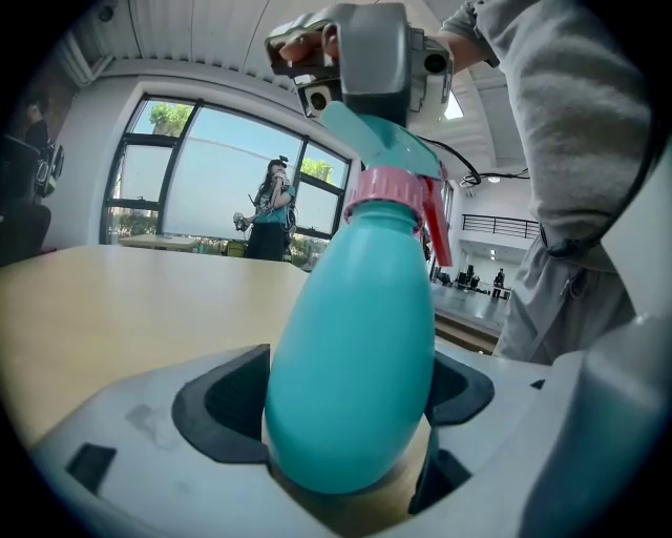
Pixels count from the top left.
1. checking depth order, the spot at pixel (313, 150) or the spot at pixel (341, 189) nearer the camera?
The spot at pixel (313, 150).
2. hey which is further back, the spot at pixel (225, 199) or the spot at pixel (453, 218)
The spot at pixel (453, 218).
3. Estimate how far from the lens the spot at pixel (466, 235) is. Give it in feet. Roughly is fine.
About 21 feet.
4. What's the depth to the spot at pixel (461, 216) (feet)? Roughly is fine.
About 22 feet.
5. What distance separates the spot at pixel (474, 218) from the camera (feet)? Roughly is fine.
About 20 feet.
